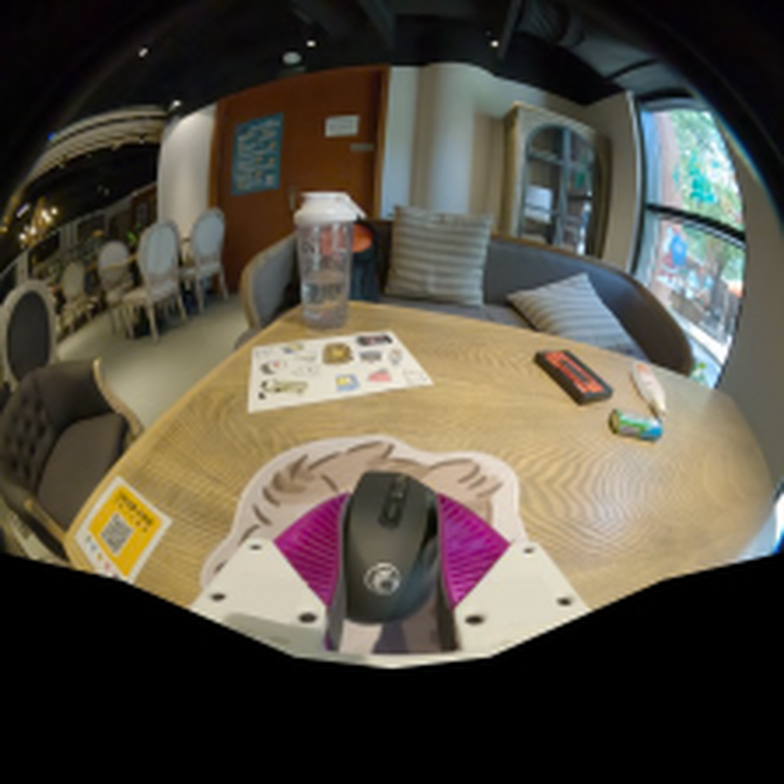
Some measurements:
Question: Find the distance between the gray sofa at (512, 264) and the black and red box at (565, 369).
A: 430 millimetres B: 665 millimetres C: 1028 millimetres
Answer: C

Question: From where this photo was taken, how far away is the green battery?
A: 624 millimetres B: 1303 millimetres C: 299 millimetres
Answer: C

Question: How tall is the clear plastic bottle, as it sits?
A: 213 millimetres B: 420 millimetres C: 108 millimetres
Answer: A

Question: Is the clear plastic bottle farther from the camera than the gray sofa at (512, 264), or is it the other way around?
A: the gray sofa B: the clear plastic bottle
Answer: A

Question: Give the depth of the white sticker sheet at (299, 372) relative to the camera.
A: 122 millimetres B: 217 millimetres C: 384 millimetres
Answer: C

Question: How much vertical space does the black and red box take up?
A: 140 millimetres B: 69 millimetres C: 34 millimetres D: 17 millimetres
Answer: D

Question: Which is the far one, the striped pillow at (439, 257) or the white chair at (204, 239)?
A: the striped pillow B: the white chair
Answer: B

